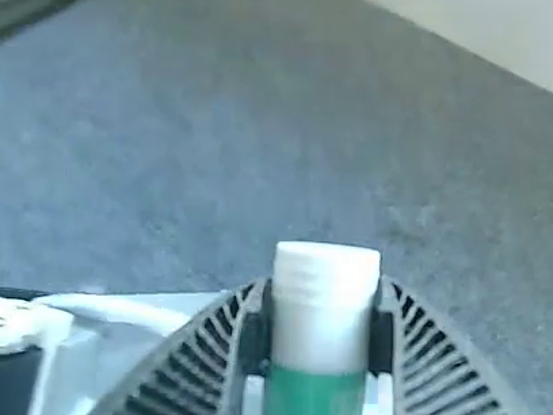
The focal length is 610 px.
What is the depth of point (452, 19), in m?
0.551
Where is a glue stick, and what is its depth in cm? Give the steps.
Pixel: (324, 284)
Opposite edges: (272, 370), (365, 379)
Apparent span = √((365 - 272)² + (379 - 370)²) = 93 px
True span ≈ 1.8 cm
Depth = focal length · true span / apparent span = 610 · 1.8 / 93 = 11.8 cm
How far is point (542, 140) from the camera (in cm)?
48.1
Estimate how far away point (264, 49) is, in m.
0.563
